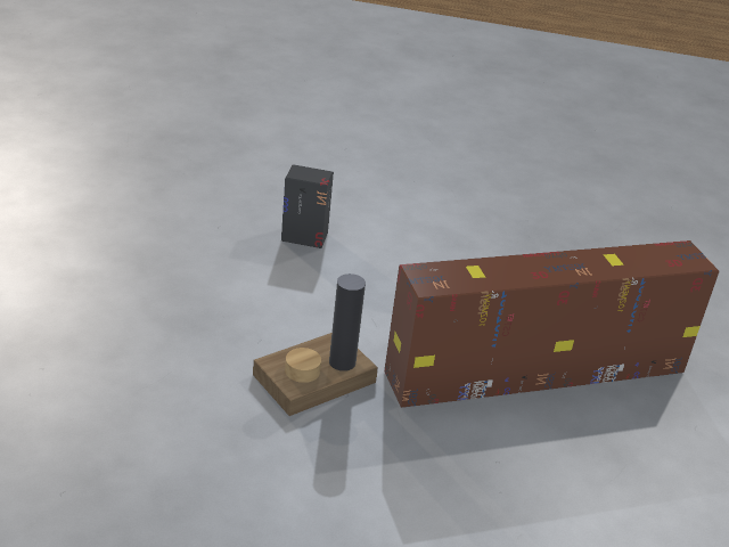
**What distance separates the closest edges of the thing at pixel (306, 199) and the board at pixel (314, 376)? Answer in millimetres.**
121 millimeters

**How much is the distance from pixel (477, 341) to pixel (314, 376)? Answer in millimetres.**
108 millimeters

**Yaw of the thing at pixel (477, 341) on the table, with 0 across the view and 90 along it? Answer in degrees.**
16°

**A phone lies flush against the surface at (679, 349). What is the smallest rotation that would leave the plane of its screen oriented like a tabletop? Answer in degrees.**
90°

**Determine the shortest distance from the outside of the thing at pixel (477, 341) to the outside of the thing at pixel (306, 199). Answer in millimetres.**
154 millimeters

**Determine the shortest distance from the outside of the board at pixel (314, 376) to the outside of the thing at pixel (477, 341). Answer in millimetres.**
9 millimeters

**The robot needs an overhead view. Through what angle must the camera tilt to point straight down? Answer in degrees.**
56°

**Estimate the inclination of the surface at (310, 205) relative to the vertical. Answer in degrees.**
0°

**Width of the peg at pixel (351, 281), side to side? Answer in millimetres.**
18 millimeters

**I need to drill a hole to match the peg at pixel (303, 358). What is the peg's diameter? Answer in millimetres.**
23 millimeters

